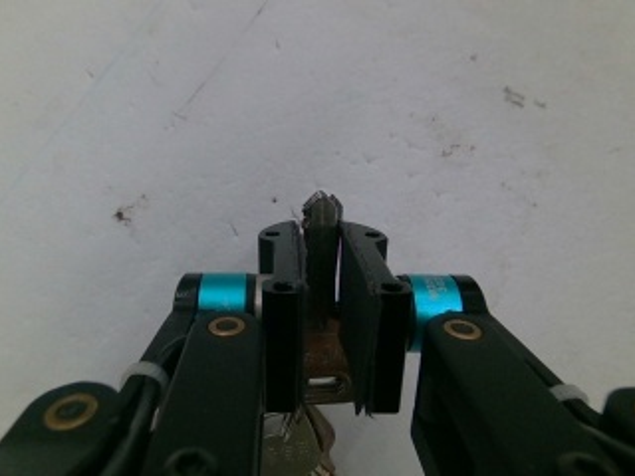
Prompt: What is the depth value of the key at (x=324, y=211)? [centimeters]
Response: Estimated at 11.6 centimeters.

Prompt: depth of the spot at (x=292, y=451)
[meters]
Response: 0.096 meters.

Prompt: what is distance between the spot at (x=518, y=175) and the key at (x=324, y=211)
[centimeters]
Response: Close to 8.2 centimeters.

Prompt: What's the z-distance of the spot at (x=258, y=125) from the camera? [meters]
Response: It's roughly 0.155 meters from the lens.

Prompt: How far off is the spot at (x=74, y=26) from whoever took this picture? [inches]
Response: That's 6.3 inches.

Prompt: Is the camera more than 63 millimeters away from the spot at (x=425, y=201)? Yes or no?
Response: yes

